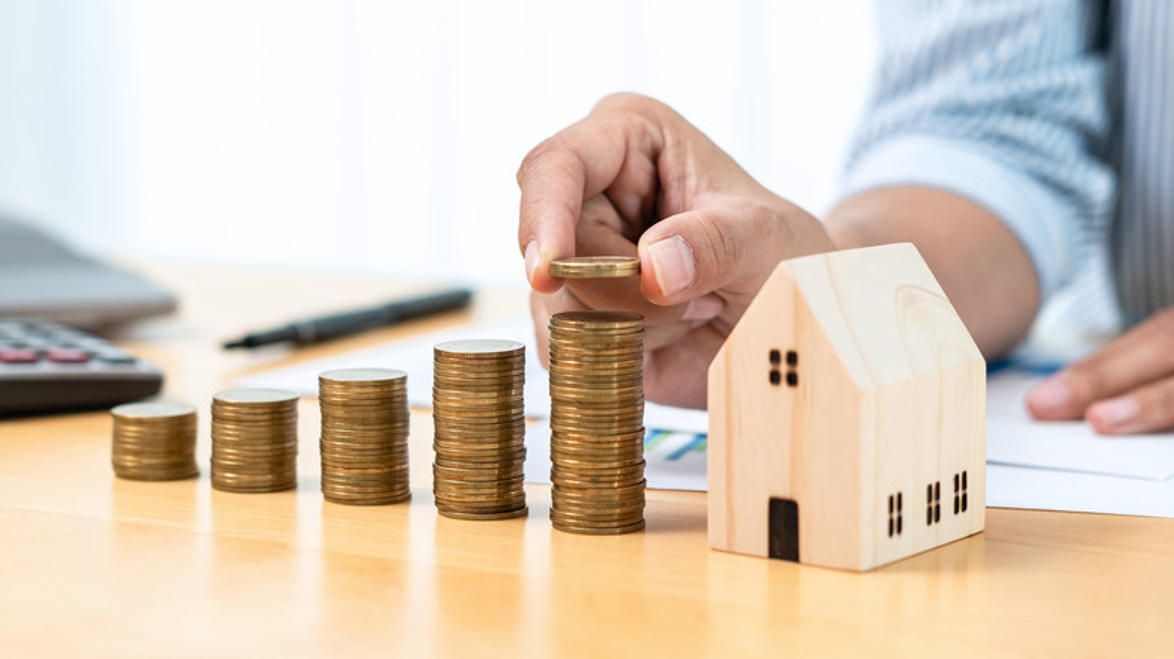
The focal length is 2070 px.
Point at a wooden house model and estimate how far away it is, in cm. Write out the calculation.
Pixel: (848, 416)
Edges: (815, 563), (884, 247)
Span in the image = √((884 - 815)² + (563 - 247)²) = 323 px
True span ≈ 7.3 cm
Depth = focal length × true span / span in the image = 2070 × 7.3 / 323 = 46.8 cm
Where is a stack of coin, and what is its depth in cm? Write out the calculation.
Pixel: (598, 422)
Edges: (596, 312), (598, 533)
Span in the image = √((598 - 596)² + (533 - 312)²) = 221 px
True span ≈ 5.2 cm
Depth = focal length × true span / span in the image = 2070 × 5.2 / 221 = 48.7 cm
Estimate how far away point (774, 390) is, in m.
0.462
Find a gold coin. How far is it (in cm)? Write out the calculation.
Pixel: (595, 267)
Edges: (551, 268), (638, 265)
Span in the image = √((638 - 551)² + (268 - 265)²) = 87 px
True span ≈ 2.1 cm
Depth = focal length × true span / span in the image = 2070 × 2.1 / 87 = 50.0 cm
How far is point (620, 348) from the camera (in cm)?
48.1
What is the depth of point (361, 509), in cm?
51.0
